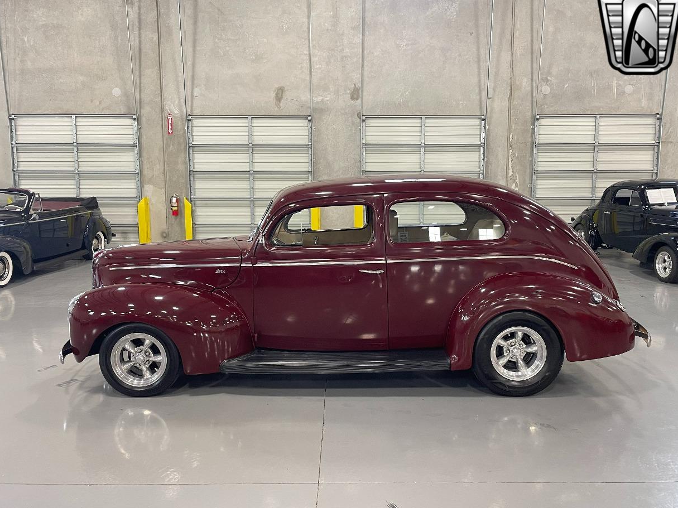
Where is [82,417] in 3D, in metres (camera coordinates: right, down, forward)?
(-1.79, 1.14, 3.69)

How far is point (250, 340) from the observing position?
4.06 m

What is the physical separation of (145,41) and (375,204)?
10048 mm

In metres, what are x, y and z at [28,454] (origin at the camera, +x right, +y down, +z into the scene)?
(-1.87, 1.21, 3.20)

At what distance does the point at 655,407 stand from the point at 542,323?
99 cm

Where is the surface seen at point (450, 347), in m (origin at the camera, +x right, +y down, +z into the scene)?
(0.82, 0.69, 3.86)

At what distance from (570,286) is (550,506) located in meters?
1.66

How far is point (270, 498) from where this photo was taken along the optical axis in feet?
8.96

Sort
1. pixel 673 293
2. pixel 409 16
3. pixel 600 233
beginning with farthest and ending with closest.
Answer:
pixel 409 16
pixel 600 233
pixel 673 293

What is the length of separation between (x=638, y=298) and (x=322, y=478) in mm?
5726

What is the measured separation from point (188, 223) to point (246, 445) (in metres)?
9.21

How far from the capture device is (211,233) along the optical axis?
1254cm

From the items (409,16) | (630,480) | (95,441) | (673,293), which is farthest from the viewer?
(409,16)

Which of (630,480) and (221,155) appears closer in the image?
(630,480)

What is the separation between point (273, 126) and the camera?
11990 millimetres

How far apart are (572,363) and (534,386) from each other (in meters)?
0.93

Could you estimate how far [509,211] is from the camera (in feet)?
13.2

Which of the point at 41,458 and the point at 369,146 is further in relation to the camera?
the point at 369,146

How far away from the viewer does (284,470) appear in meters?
2.98

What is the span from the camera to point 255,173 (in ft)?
39.9

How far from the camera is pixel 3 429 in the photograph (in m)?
3.52

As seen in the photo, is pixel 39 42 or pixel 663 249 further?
pixel 39 42

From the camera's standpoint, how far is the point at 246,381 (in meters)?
4.23
